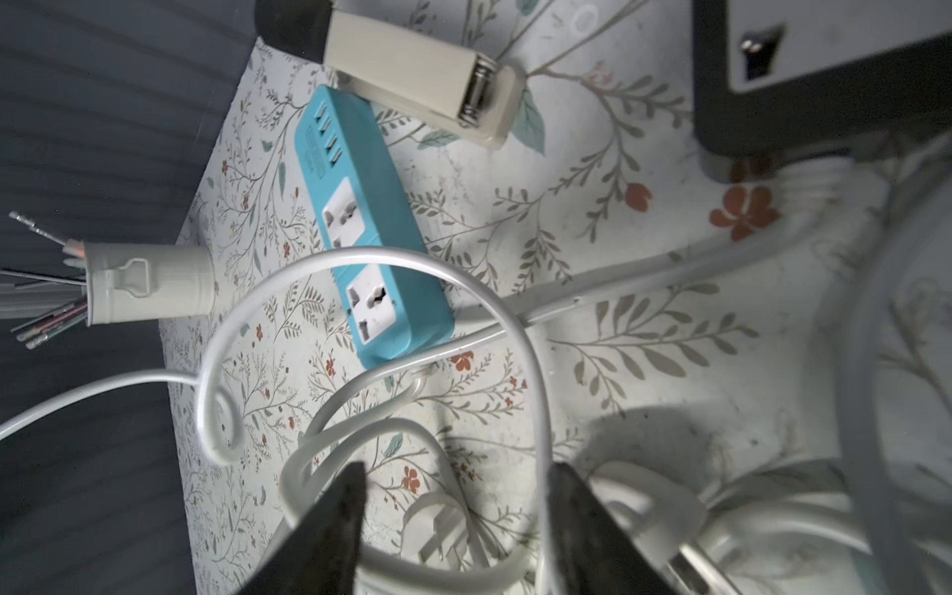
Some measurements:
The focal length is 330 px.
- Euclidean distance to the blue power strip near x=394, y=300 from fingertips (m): 0.09
